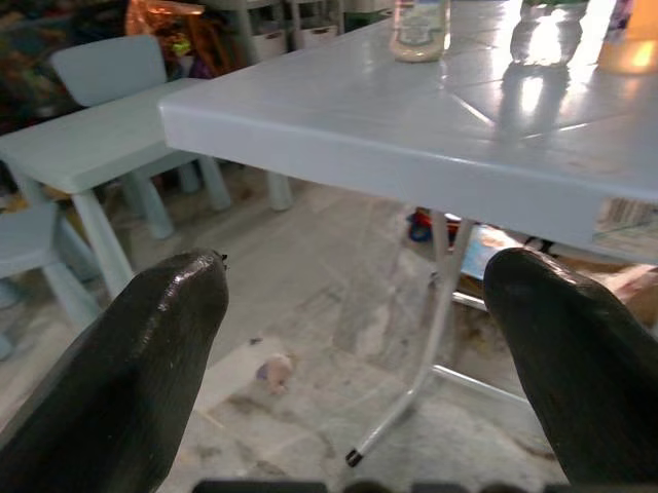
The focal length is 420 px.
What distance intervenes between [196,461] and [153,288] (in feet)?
3.15

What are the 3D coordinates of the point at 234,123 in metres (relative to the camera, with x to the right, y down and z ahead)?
(-0.079, -0.101, 0.340)

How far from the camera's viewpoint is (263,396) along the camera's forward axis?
0.99 meters

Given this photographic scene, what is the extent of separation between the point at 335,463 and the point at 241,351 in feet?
1.25

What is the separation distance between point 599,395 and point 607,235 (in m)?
0.19

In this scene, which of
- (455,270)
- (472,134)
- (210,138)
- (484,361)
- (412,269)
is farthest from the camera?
(412,269)

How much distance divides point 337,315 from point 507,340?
1.08 m

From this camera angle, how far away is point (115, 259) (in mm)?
1099

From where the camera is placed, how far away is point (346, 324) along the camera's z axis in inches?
44.94

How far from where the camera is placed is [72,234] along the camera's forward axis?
1.21m

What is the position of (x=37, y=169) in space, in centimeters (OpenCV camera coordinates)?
(-71.4, -19.2, 101.1)

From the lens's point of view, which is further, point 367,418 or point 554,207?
point 367,418

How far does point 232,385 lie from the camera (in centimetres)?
102.0

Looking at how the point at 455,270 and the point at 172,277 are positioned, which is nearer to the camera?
the point at 172,277

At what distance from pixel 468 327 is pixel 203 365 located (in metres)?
1.09

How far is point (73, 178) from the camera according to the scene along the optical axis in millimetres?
947

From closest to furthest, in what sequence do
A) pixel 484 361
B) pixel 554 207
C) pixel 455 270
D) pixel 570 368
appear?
pixel 570 368
pixel 554 207
pixel 455 270
pixel 484 361

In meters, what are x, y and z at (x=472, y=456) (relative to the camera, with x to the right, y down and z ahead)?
(0.282, 0.419, 0.844)

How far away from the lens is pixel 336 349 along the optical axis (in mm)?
1075

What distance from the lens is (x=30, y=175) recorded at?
41.47 inches

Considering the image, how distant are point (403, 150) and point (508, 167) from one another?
0.07 meters

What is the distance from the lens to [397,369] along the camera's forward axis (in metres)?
1.02

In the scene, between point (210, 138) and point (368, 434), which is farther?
point (368, 434)
